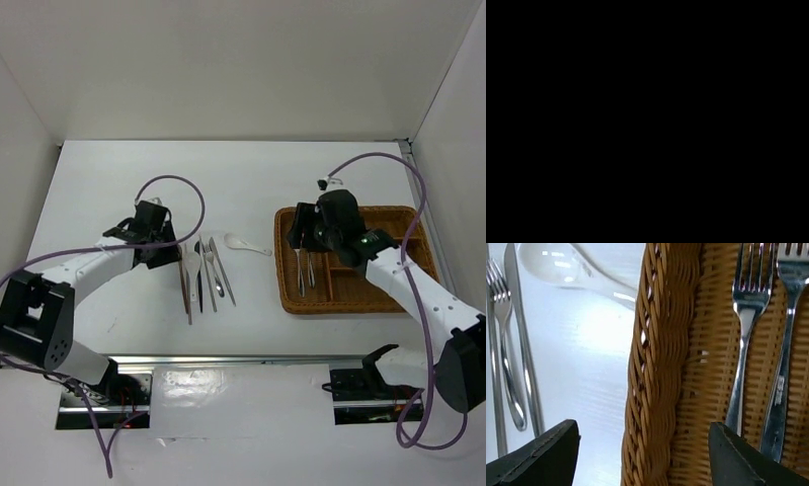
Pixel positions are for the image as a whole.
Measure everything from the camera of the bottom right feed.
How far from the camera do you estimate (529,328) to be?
34.8cm

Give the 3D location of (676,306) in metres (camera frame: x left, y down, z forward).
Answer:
(-0.020, -0.040, 0.253)

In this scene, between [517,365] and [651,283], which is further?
[517,365]

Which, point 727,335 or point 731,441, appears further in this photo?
point 727,335

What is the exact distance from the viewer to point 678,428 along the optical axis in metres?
0.282

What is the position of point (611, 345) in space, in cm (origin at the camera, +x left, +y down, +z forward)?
(3.1, -1.6, 31.4)

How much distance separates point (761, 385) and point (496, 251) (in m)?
0.280

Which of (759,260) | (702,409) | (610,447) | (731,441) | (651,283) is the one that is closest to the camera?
(731,441)

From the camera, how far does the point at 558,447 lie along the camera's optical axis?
120 mm

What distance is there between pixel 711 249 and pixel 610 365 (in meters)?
0.125

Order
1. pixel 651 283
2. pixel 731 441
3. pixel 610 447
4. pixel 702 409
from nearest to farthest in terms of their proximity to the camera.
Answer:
pixel 731 441
pixel 651 283
pixel 702 409
pixel 610 447

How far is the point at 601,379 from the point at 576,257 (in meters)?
0.107

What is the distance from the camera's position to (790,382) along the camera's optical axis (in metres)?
0.252

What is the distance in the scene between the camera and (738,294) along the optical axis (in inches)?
10.20

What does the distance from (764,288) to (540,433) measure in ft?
0.778

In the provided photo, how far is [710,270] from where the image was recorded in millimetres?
271

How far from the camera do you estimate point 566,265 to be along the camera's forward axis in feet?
1.048

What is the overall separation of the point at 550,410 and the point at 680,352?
14.5 cm

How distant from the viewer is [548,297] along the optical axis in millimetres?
338

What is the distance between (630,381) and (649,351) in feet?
0.078

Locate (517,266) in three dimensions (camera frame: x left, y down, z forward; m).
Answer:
(0.123, -0.092, 0.351)

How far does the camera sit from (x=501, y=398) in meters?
0.362
